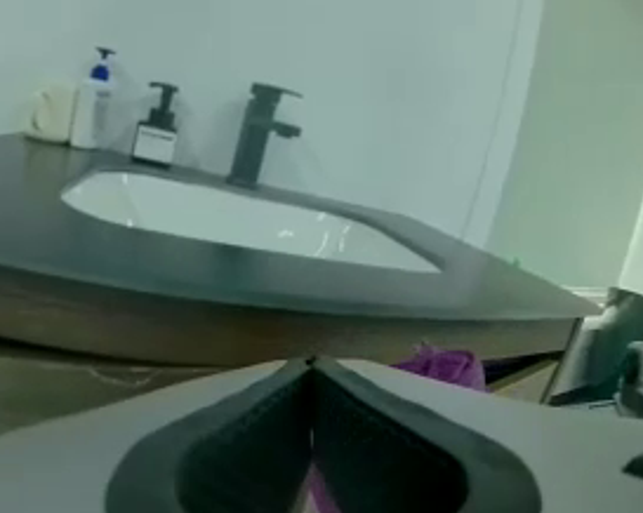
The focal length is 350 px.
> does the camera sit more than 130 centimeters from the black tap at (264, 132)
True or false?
False.
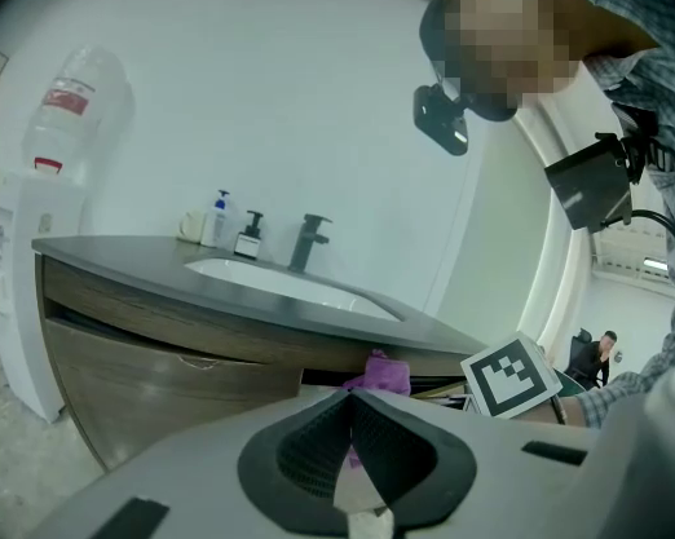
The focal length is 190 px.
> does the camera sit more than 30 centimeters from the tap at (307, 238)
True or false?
True.
